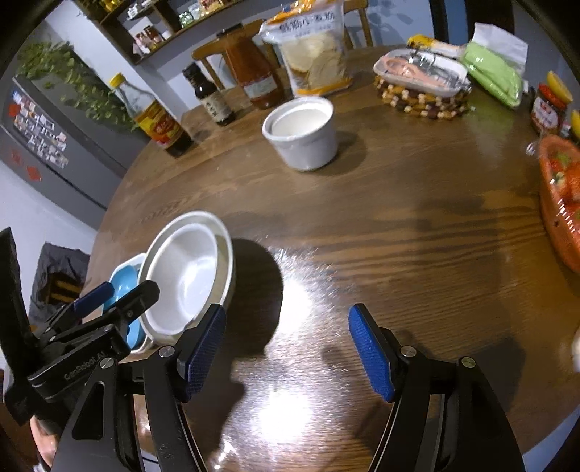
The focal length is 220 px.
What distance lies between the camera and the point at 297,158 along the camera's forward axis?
243 mm

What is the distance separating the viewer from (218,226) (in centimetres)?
20.3

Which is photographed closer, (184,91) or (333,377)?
(333,377)

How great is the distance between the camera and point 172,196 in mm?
363

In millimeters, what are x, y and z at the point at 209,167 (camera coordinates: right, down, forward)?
(-136, -141, 352)

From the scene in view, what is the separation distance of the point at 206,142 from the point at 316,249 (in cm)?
34.5

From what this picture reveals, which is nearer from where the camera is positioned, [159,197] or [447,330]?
[447,330]

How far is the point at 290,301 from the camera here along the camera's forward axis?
8.20 inches

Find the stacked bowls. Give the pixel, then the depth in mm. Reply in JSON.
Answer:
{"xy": [189, 275], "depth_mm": 255}

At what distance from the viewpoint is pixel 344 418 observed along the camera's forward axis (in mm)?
146

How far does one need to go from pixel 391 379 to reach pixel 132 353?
0.352 m

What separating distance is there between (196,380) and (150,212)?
0.401 m

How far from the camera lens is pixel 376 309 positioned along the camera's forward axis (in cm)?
17.7

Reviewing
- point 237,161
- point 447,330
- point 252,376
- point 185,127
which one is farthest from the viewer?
point 185,127

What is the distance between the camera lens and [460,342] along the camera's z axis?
0.444 feet

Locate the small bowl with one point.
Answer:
[302, 132]

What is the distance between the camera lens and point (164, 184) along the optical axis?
399 mm

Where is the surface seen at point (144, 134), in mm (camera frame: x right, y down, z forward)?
(-981, -777, 1145)

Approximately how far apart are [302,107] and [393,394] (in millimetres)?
294
